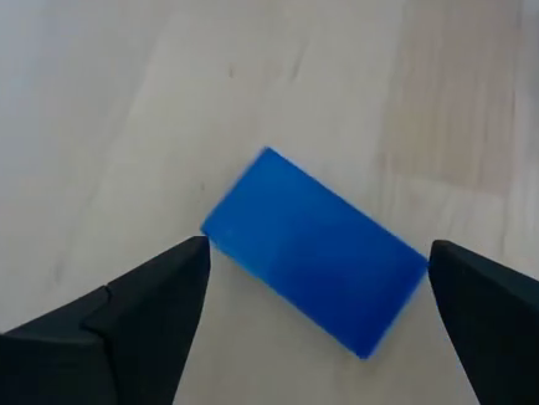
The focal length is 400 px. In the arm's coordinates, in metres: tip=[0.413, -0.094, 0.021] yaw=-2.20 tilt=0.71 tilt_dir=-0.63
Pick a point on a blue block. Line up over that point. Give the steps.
Blue block: pixel (306, 242)
Spot straight below the gripper: (315, 261)
Offset right in the picture ≈ -0.002 m
Offset up in the picture ≈ 0.006 m
Picture right, in the arm's axes = (cos(yaw), sin(yaw)) = (cos(-2.20), sin(-2.20)) = (-0.589, -0.808)
Picture up, in the arm's axes = (-sin(yaw), cos(yaw)) = (0.808, -0.589)
Move = offset right · picture right + offset up · picture up = -0.002 · (-0.589, -0.808) + 0.006 · (0.808, -0.589) = (0.006, -0.002) m
Target = tip + move = (0.413, -0.094) + (0.006, -0.002) = (0.419, -0.096) m
Length of the move = √(0.006² + (-0.002)²) = 0.006 m
Lined up already (within 0.02 m)? 0.006 < 0.02, so yes
